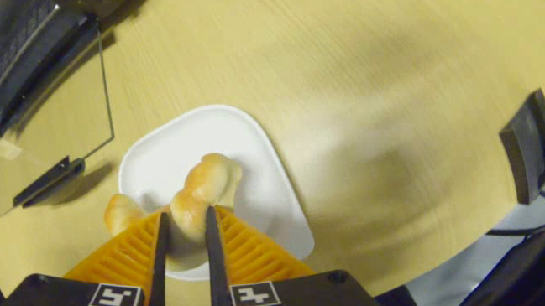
<question>Given pixel x=177, y=238 and pixel x=225, y=16, return the one farther from the camera.</question>
<answer>Pixel x=225, y=16</answer>
<question>Work out how far pixel x=385, y=214 is from pixel x=343, y=136. No need to be exact.</question>
<answer>0.07 metres</answer>
<question>dist pixel x=225, y=16 to pixel x=227, y=113? No need to be exact.</question>
<answer>0.10 metres</answer>
